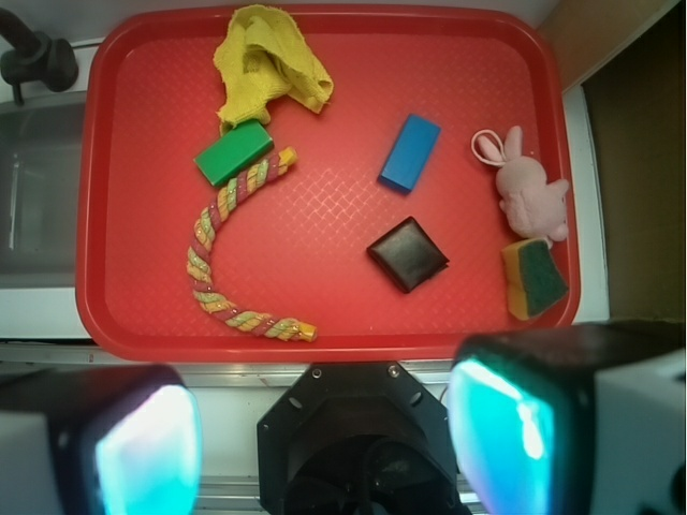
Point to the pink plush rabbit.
<528, 190>

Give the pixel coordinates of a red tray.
<141, 215>

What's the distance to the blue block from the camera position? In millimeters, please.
283 millimeters

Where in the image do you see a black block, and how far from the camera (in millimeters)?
<408, 253>, 274 millimeters

